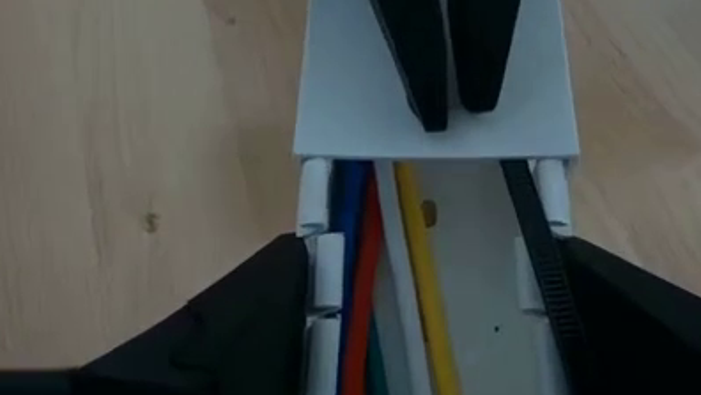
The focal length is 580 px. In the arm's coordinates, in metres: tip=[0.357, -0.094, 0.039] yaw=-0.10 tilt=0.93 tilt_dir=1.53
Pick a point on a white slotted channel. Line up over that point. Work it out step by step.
White slotted channel: pixel (482, 240)
Spot straight below the gripper: (428, 300)
Gap right in the picture ≈ 0.014 m
Gap up in the picture ≈ 0.018 m
Picture right, in the arm's axes = (cos(yaw), sin(yaw)) = (cos(-0.10), sin(-0.10)) = (0.995, -0.100)
Picture up, in the arm's axes = (-sin(yaw), cos(yaw)) = (0.100, 0.995)
Move = gap right × picture right + gap up × picture up = 0.014 × (0.995, -0.100) + 0.018 × (0.100, 0.995) = (0.016, 0.017) m
Target = tip + move = (0.357, -0.094) + (0.016, 0.017) = (0.373, -0.077) m
Length of the move = √(0.016² + 0.017²) = 0.023 m
Lined up before moving (within 0.02 m)? 0.023 ≥ 0.02, so no
